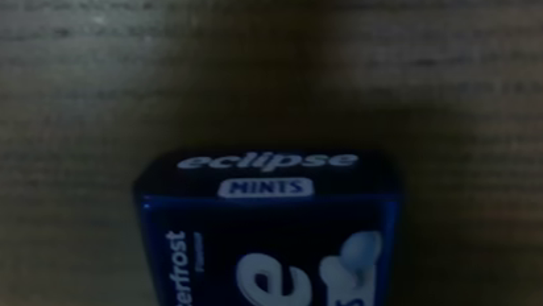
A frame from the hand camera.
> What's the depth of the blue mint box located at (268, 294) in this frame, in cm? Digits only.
6.2
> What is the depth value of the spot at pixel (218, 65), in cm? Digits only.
7.4
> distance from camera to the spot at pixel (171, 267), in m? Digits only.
0.062
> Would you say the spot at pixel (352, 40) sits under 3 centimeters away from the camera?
no
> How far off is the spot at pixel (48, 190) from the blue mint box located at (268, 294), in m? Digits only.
0.048
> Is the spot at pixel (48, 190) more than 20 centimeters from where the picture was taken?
no
